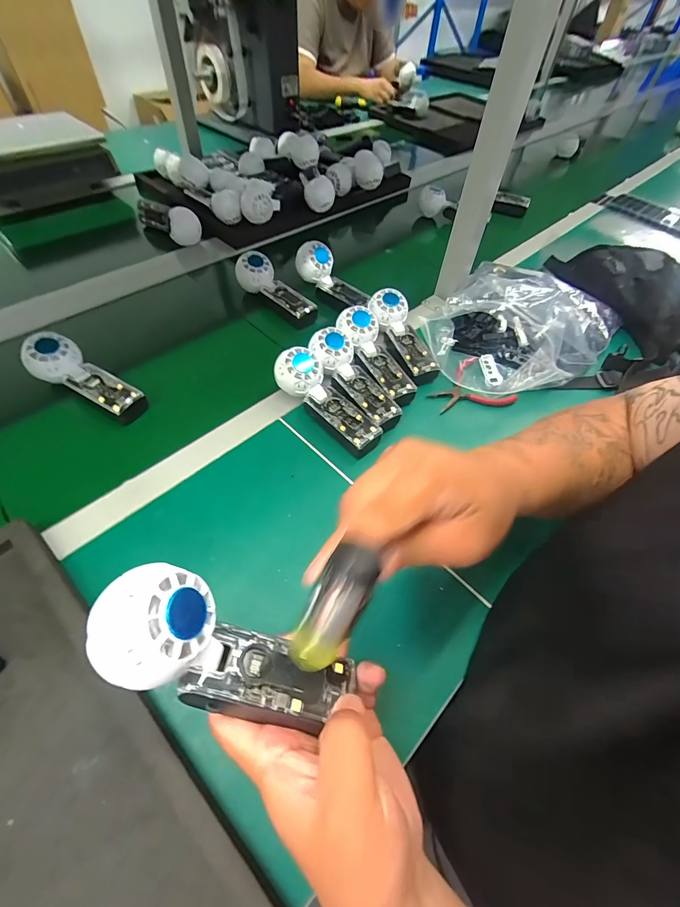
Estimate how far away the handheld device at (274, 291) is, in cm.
63.2
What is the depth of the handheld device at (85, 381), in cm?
48.4
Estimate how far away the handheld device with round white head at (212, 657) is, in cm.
22.4
